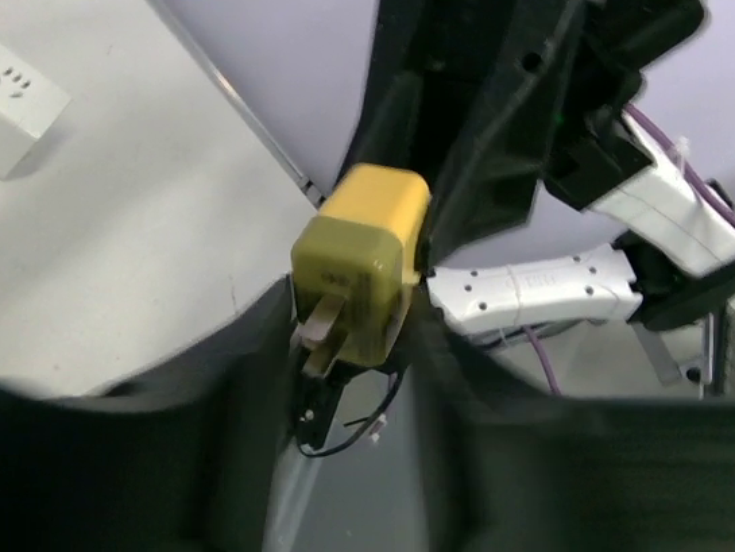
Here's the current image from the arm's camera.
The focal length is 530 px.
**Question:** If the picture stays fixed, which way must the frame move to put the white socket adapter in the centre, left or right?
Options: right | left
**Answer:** left

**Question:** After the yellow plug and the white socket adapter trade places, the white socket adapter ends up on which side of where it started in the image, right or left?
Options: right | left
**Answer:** right

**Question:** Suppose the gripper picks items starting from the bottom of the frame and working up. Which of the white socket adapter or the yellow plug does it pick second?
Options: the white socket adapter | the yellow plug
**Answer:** the white socket adapter

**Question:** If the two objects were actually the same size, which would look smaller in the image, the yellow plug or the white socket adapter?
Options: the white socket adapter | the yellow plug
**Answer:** the white socket adapter

